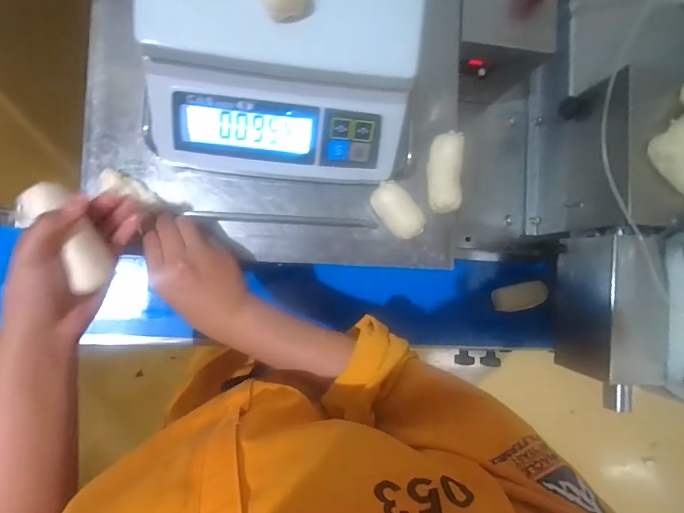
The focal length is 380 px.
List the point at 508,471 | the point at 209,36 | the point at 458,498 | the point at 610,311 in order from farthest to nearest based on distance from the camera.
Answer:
the point at 610,311, the point at 209,36, the point at 508,471, the point at 458,498

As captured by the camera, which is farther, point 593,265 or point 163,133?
point 593,265

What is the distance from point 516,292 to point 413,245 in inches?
11.59

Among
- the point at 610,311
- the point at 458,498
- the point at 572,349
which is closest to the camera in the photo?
the point at 458,498

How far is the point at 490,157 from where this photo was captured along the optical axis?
2.488ft

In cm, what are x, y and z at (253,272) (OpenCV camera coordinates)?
(-13.7, 2.4, 58.8)

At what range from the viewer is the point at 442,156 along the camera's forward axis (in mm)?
431

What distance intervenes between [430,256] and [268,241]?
19.3 cm

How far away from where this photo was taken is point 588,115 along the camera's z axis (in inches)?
23.65

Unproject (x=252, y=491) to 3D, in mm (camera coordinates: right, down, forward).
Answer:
(-47, 124, 201)

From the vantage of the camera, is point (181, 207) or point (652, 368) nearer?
point (181, 207)

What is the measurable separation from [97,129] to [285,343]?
0.298 meters

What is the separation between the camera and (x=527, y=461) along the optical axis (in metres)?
0.249

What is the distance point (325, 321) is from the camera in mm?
610

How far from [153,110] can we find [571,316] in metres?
0.606

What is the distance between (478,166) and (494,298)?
279 mm

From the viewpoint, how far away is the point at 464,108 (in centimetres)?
74.7

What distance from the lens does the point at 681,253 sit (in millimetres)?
512

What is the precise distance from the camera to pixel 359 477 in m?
0.211

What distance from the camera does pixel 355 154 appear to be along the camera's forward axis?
391mm

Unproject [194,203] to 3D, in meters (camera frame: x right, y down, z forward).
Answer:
(-0.154, -0.055, 0.397)

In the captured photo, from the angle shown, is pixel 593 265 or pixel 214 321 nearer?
pixel 214 321

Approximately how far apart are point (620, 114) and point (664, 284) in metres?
0.240
